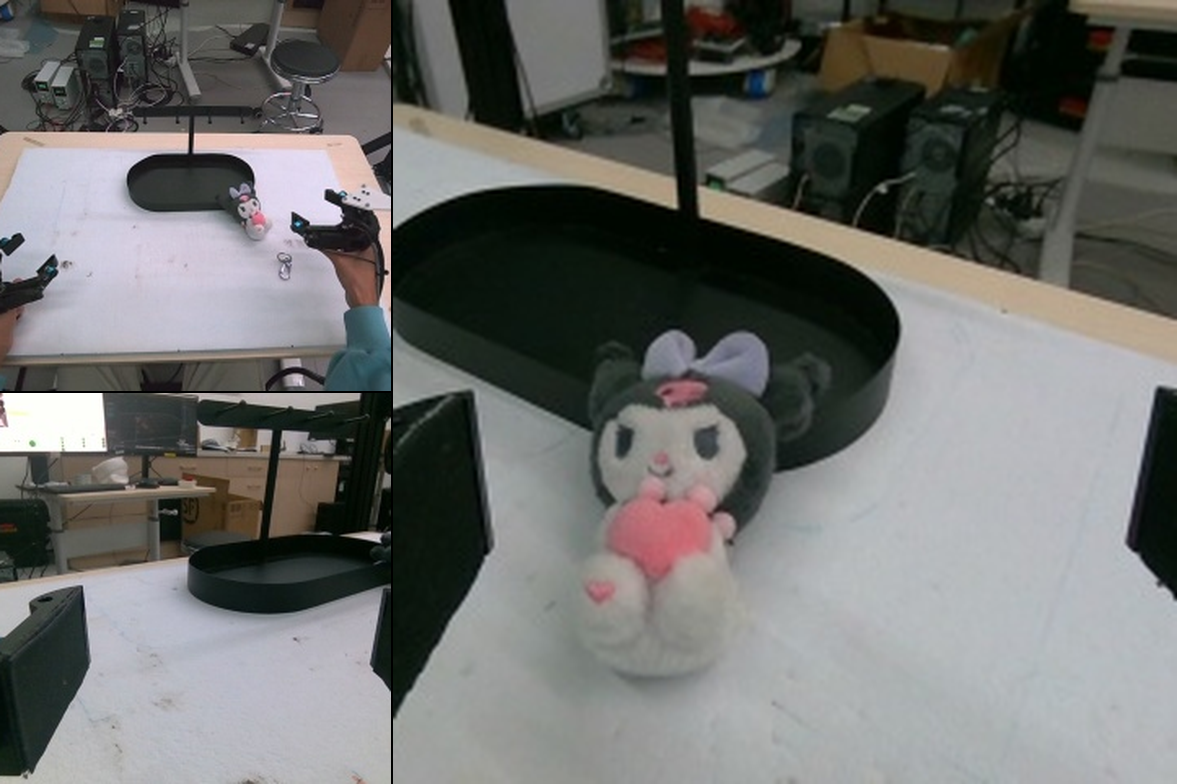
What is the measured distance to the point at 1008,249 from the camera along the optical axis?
1926 millimetres

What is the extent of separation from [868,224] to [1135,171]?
1191 mm

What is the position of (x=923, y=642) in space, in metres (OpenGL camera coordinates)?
(0.046, -0.084, -0.241)

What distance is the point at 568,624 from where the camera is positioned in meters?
0.237

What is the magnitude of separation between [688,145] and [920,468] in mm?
210

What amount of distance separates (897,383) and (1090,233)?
1934mm

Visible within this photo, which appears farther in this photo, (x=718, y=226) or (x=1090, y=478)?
(x=718, y=226)

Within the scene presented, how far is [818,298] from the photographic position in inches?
15.54

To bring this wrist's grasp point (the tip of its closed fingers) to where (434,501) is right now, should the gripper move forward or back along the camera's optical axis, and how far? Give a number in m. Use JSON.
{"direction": "back", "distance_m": 0.034}

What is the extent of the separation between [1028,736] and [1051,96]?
3057 mm

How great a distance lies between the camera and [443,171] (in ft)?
1.749

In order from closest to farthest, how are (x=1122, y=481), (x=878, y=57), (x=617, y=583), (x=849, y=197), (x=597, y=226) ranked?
(x=617, y=583) → (x=1122, y=481) → (x=597, y=226) → (x=849, y=197) → (x=878, y=57)

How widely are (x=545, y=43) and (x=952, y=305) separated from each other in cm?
231.2

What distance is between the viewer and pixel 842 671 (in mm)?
231

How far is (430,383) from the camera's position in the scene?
32.9cm

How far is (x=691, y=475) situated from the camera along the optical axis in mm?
223

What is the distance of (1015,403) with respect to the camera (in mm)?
345

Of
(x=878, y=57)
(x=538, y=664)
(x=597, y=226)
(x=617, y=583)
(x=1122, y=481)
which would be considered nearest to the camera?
(x=617, y=583)

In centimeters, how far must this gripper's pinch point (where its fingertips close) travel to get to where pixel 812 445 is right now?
18.7

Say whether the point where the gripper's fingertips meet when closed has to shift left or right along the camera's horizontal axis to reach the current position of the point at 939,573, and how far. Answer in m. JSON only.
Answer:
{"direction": "right", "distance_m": 0.056}

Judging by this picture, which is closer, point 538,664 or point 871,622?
point 538,664

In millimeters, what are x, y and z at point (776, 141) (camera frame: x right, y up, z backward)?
(-33, 884, -2511)

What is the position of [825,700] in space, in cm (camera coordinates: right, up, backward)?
(1.2, -9.6, -22.3)

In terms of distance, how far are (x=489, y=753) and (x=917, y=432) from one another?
211 millimetres

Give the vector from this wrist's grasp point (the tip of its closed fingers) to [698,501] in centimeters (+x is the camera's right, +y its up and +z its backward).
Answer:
(-2.7, -2.7, -10.5)

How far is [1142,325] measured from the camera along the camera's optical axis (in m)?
0.416

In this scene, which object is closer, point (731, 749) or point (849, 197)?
point (731, 749)
